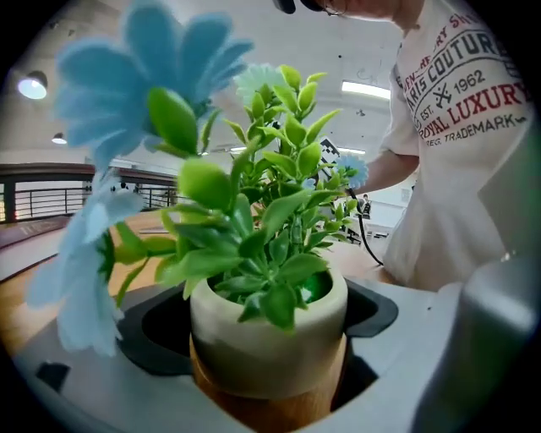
Operator: How far is the spot at (x=162, y=233) from me, looking through this camera (inches)? Roughly is fine. Number only.
Robot: 12
Operator: Checking: how far is the spot at (x=341, y=149) from my camera right now (inches)? Roughly is fine. Number only.
Robot: 142
Operator: How much more distant from the viewpoint is the spot at (x=341, y=262) than the spot at (x=327, y=161) (inches)? Roughly is fine. Number only.
Robot: 3
Operator: What is the depth value of the spot at (x=333, y=150) (inches)? Roughly is fine. Number only.
Robot: 9
Operator: Quick one: depth of the spot at (x=317, y=106) (inches)? Roughly is fine. Number only.
Robot: 97
Operator: Distance of the spot at (x=257, y=287) from camera < 5.6 inches? Return a boolean.
Robot: True
